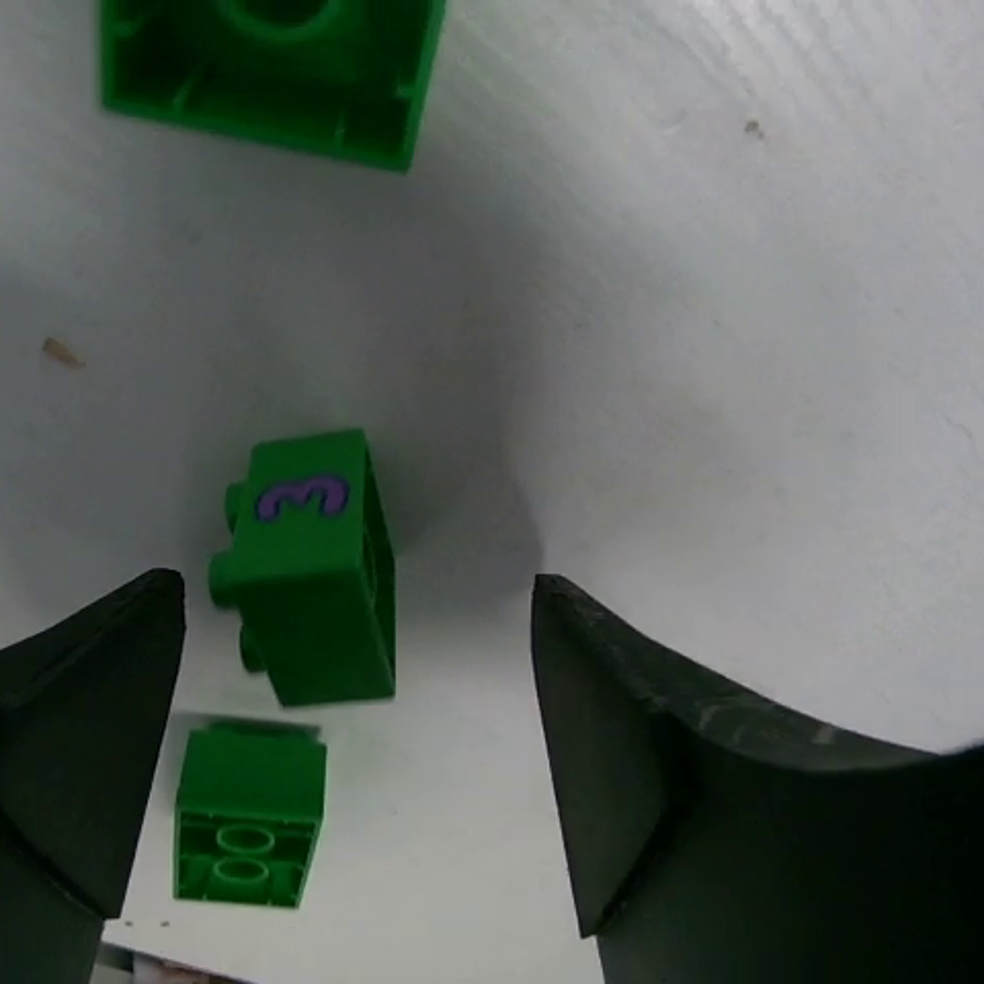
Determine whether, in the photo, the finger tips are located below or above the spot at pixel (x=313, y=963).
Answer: above
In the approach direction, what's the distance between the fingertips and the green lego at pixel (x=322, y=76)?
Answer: 6 millimeters
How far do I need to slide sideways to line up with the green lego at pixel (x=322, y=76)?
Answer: 1 millimeter to the left
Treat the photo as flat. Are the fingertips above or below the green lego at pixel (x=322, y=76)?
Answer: below
